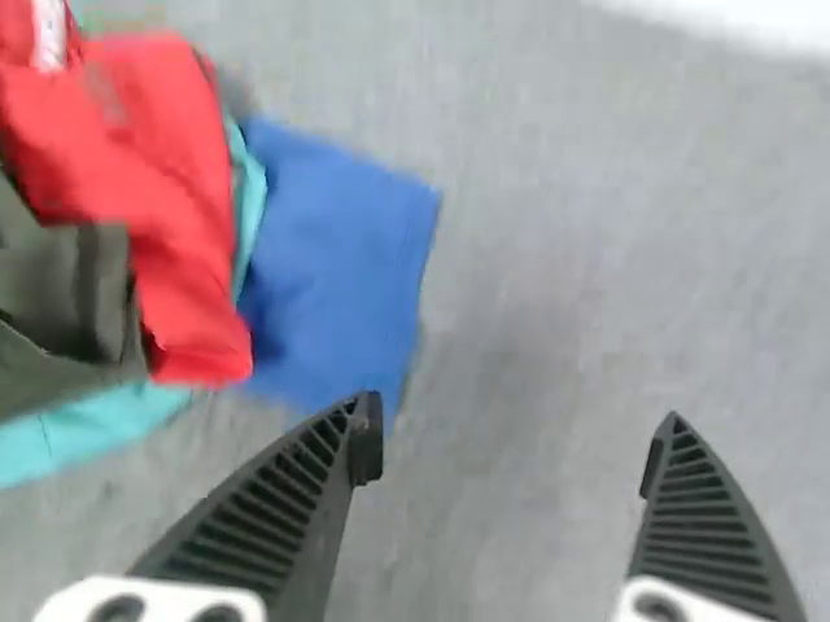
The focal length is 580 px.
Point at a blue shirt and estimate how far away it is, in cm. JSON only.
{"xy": [331, 277], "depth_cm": 33.1}
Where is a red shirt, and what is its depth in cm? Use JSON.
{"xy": [157, 170], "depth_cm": 27.6}
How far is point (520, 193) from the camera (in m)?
0.383
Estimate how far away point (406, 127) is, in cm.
37.3
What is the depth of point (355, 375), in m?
0.319
